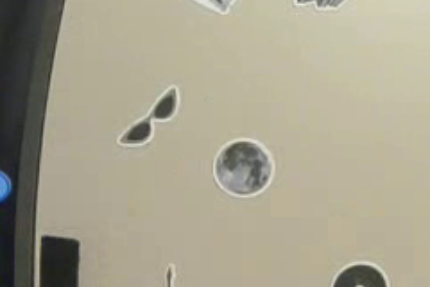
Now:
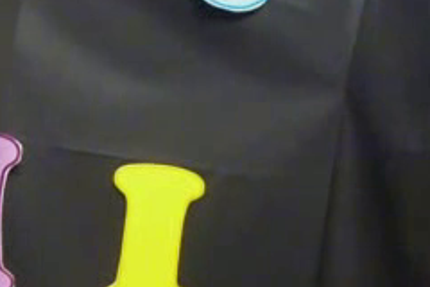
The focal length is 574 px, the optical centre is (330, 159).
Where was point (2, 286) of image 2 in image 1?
out of view
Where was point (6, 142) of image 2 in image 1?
hidden
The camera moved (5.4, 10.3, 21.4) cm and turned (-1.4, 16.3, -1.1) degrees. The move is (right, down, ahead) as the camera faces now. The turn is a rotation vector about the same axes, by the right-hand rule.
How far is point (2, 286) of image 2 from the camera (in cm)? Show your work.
Same point in image 1: out of view, so can't triangulate
Depth by eye: about 82.9 cm
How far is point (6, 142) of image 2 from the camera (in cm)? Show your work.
Same point in image 1: hidden, so can't triangulate
Depth by eye: about 83.0 cm
